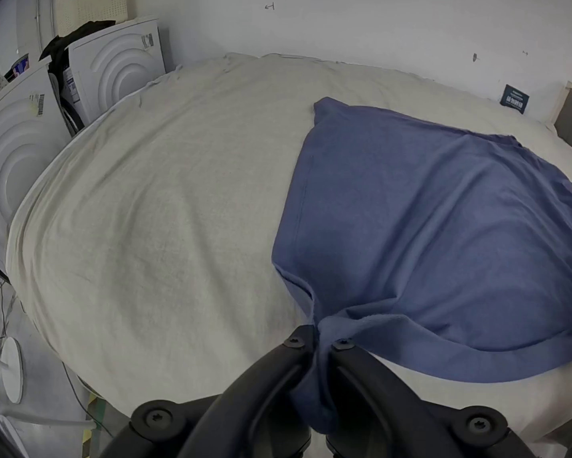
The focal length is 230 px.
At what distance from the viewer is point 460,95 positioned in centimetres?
53.7

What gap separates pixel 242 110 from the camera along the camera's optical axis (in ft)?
1.509

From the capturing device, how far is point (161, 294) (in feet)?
0.715

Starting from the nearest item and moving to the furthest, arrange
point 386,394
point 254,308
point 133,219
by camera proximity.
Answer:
point 386,394, point 254,308, point 133,219

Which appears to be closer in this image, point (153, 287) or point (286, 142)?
point (153, 287)

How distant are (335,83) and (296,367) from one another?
0.693 m

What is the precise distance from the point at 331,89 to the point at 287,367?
633 mm

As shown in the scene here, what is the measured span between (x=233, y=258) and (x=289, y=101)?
0.407 meters

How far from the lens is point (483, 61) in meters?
0.511

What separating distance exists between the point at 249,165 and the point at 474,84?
1042 mm

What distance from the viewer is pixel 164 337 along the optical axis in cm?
19.0

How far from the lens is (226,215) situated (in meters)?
0.273

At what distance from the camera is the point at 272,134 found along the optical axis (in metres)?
0.379

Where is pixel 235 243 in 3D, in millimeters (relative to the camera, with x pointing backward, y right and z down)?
(-247, -56, 16)

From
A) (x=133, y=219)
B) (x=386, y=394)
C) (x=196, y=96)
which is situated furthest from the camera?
(x=196, y=96)

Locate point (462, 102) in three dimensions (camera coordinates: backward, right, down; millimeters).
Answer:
(-497, 545, -413)

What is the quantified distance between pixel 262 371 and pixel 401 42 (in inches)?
42.54

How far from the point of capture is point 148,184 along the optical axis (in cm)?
33.1

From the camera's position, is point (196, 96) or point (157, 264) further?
point (196, 96)

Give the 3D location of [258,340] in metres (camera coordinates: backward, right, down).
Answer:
(-0.182, -0.026, 0.096)

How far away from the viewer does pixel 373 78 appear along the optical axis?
60.4 cm

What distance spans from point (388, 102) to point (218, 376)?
0.612m

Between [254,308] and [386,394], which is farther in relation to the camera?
[254,308]
